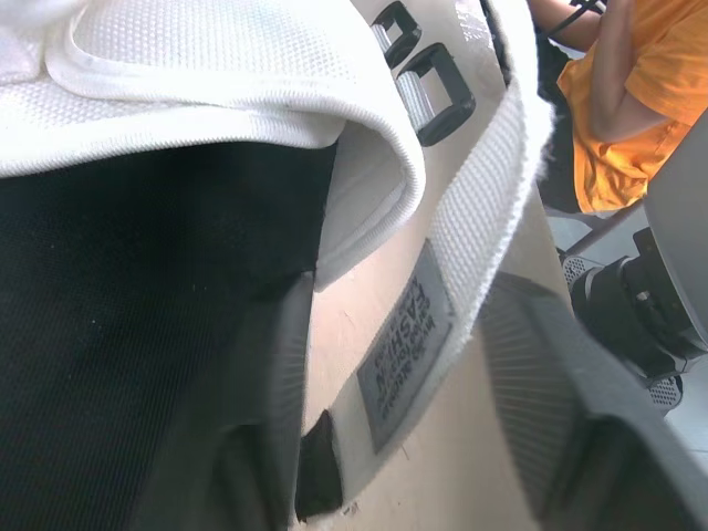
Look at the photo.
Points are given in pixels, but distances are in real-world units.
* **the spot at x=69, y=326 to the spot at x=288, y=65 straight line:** 6.8 centimeters
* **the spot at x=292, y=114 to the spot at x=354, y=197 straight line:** 3.5 centimeters
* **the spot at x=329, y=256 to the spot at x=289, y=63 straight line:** 5.4 centimeters
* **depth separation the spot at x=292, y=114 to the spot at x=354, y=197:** 3.1 centimeters
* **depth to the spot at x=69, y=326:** 8.9 centimeters
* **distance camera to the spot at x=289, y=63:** 7.9 centimeters
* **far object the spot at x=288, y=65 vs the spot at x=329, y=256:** the spot at x=329, y=256
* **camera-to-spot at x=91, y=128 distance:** 7.6 centimeters
